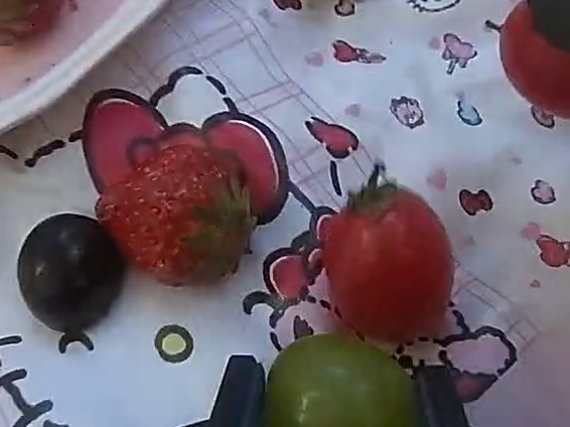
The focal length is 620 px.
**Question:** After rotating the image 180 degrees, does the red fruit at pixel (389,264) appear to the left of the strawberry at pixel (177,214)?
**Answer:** yes

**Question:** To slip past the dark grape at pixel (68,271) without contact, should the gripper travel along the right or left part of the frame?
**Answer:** right

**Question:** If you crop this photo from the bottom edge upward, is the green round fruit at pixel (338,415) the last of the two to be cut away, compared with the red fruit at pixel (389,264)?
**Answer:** no

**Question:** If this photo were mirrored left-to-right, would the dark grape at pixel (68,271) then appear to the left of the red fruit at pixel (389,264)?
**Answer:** no

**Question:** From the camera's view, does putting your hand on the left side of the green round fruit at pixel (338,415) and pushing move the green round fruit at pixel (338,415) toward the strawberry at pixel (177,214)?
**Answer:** no

